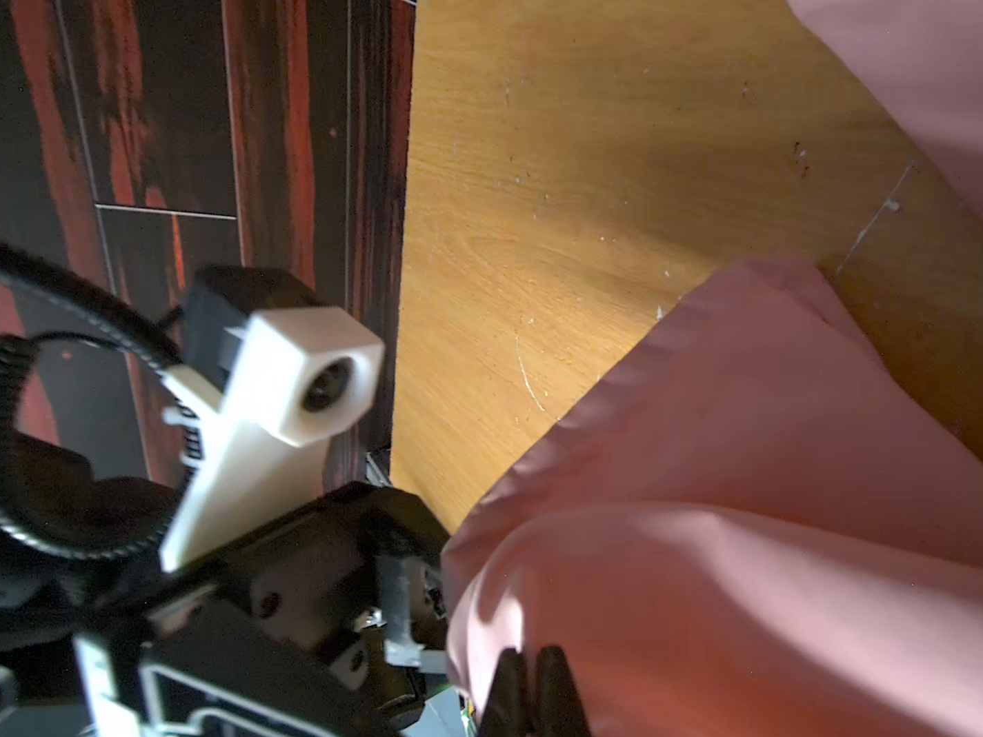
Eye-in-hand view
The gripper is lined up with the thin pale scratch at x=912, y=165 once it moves 5.9 inches to the right and 3.4 inches up.
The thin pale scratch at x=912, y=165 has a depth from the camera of 7.0 inches.
